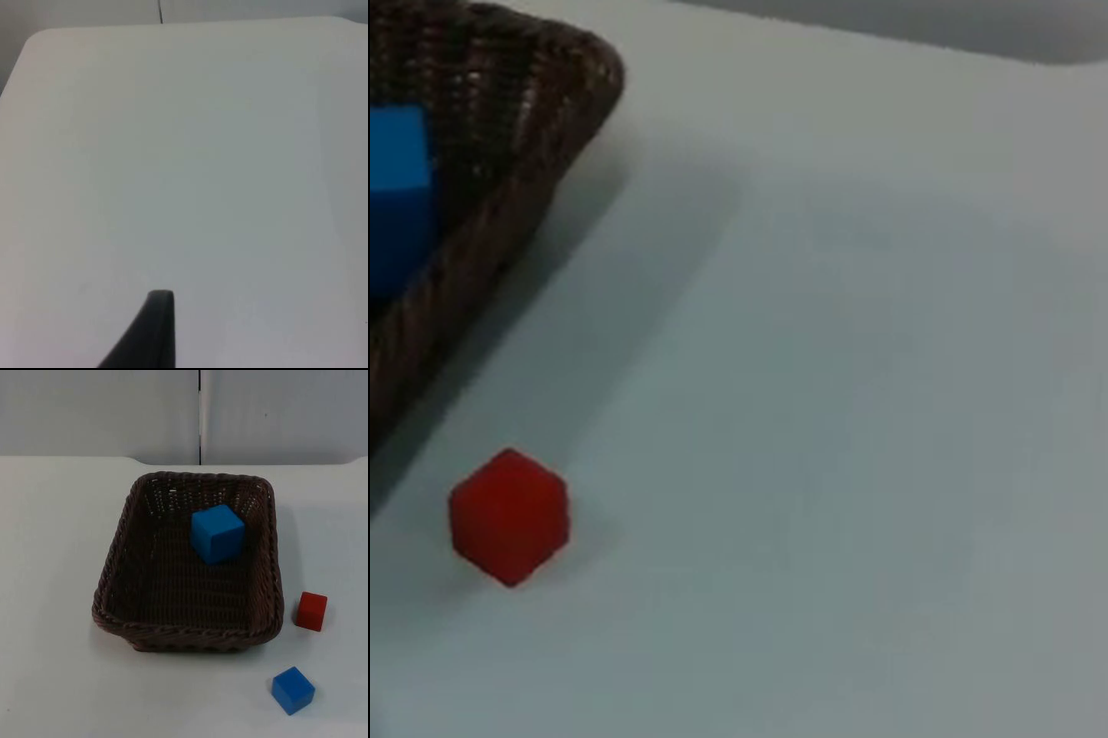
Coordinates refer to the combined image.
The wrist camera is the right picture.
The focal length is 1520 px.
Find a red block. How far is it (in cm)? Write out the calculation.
Location: (506, 516)
Edge pixels: (467, 559), (552, 474)
Size in pixels = √((552 - 467)² + (559 - 474)²) = 120 px
True size ≈ 4.1 cm
Depth = focal length × true size / size in pixels = 1520 × 4.1 / 120 = 51.9 cm
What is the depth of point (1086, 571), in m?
0.507
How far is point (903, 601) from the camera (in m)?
0.502
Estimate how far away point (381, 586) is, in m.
0.516
